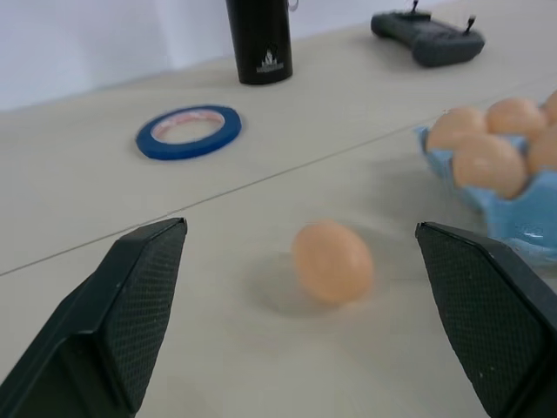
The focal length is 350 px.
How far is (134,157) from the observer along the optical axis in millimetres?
353

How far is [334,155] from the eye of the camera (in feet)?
0.999

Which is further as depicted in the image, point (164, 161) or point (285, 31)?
point (285, 31)

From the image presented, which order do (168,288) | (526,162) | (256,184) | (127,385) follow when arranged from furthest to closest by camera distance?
(256,184) → (526,162) → (168,288) → (127,385)

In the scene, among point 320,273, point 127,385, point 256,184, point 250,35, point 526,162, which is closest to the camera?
point 127,385

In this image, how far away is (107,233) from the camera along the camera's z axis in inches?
9.96

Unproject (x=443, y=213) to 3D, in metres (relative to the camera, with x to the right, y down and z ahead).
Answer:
(0.112, 0.003, 0.227)

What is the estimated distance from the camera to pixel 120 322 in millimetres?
61

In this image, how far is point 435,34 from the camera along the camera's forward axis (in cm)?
45.5

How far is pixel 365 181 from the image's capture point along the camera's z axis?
10.47 inches

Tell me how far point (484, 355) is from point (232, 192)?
22.5cm

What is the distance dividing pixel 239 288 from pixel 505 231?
148 mm

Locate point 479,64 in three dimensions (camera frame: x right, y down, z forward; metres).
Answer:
(0.270, -0.191, 0.444)

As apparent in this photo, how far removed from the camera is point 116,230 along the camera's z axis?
25.5 centimetres

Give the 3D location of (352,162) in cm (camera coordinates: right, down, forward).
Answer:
(6.6, -4.0, 29.1)

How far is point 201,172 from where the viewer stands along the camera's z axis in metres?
0.310

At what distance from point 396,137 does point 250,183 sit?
5.70 inches

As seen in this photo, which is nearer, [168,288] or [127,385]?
[127,385]

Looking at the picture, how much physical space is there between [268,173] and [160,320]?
222 millimetres

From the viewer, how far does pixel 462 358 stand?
0.077 meters

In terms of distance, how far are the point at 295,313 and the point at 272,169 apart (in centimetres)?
15.0

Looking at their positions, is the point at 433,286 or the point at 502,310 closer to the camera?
the point at 502,310

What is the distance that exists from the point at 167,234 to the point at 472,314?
7.4 cm
